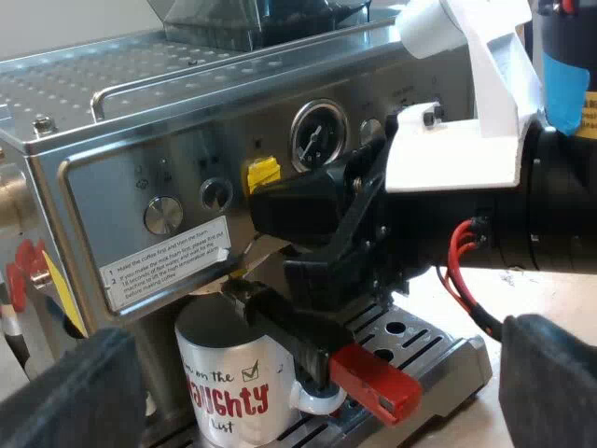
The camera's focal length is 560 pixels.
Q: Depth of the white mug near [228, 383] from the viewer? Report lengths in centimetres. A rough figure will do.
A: 40 centimetres
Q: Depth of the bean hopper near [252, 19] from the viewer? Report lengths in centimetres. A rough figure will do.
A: 36 centimetres
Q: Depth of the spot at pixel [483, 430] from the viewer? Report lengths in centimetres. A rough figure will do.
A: 49 centimetres
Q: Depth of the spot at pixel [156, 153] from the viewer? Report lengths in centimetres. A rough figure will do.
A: 26 centimetres
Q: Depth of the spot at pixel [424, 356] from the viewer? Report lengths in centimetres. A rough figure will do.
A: 49 centimetres
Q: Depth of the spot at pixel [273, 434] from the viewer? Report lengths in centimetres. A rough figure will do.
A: 43 centimetres
